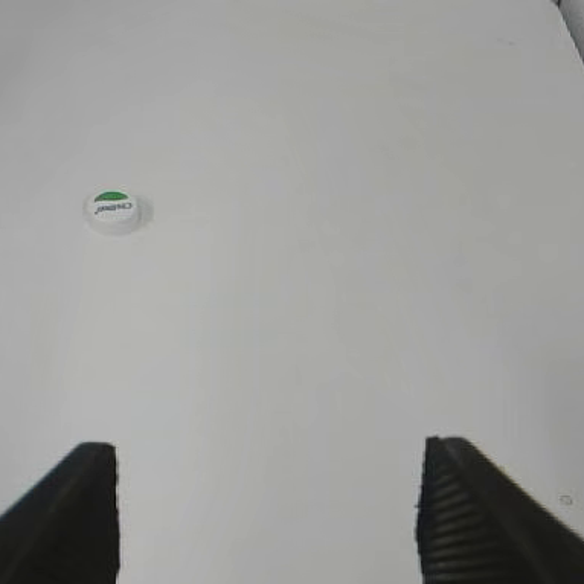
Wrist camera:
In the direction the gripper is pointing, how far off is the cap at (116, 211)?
Around 15.3 inches to go.

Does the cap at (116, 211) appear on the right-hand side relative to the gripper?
no

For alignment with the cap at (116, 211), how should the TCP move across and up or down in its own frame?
It's 3.8 inches left and 2.2 inches down.

